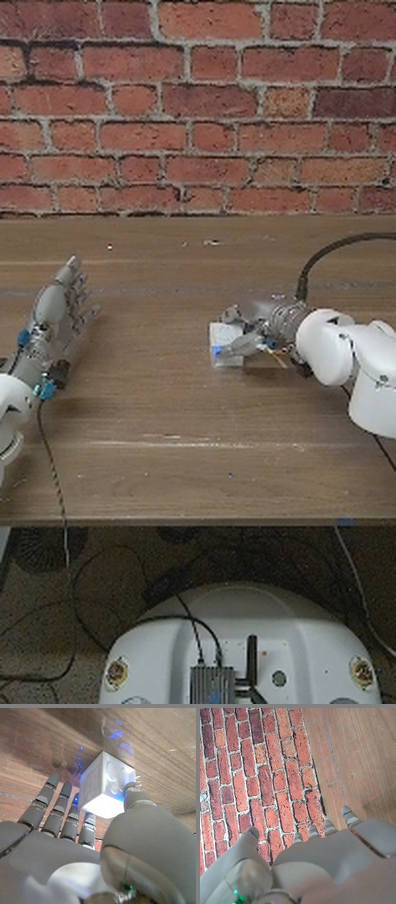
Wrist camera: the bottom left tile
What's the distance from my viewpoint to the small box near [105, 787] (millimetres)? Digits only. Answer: 118
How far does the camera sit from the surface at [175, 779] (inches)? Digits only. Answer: 7.7
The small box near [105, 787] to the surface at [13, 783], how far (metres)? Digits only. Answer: 0.175
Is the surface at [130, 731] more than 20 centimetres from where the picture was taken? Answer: No
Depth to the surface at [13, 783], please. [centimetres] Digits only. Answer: 19.4
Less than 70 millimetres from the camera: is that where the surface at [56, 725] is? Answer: No
